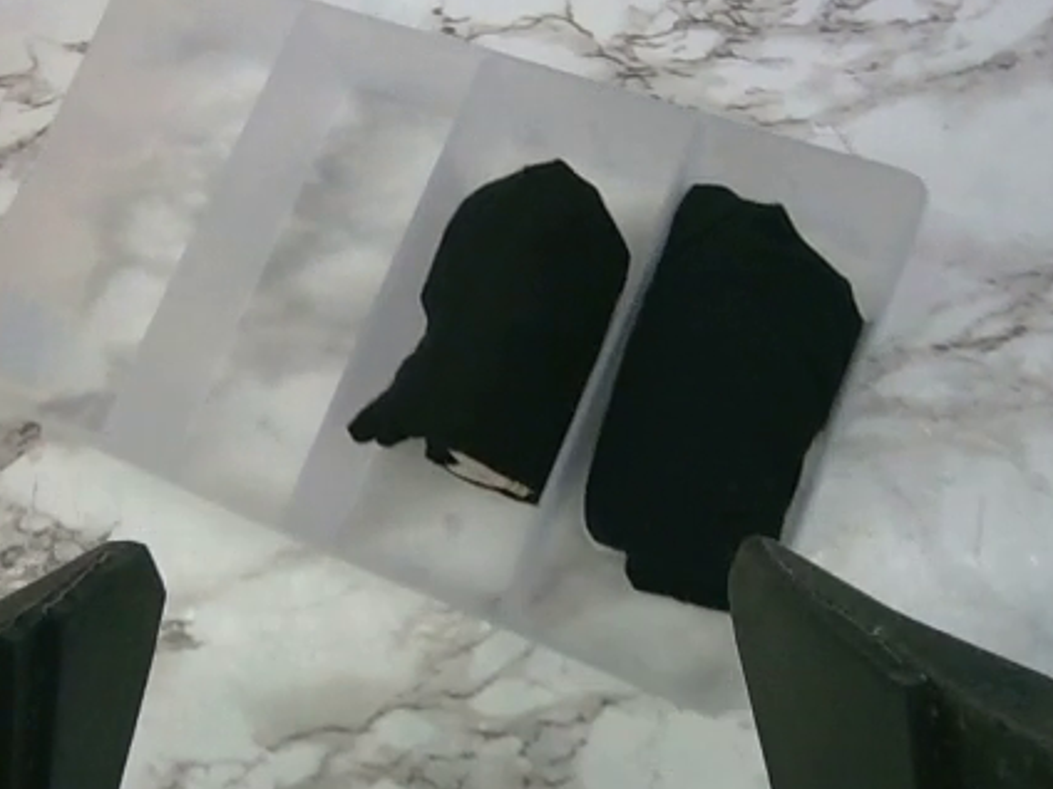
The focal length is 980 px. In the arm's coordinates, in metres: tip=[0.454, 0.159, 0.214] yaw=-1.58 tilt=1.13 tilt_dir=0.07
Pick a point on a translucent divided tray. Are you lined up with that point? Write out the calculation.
Translucent divided tray: pixel (155, 209)
Where the gripper would land if lowered vertically: (568, 633)
Error right in the image: about -0.160 m
Error up in the image: about 0.173 m
Image right, in the arm's axes = (cos(yaw), sin(yaw)) = (cos(-1.58), sin(-1.58)) = (-0.009, -1.000)
Image up, in the arm's axes = (-sin(yaw), cos(yaw)) = (1.000, -0.009)
Move = error right * image right + error up * image up = -0.160 * (-0.009, -1.000) + 0.173 * (1.000, -0.009) = (0.174, 0.158) m
Goal = tip + move = (0.454, 0.159) + (0.174, 0.158) = (0.628, 0.317) m
Distance to move = sqrt(0.174^2 + 0.158^2) = 0.235 m
Lined up (within 0.02 m)? 0.235 >= 0.02, so no
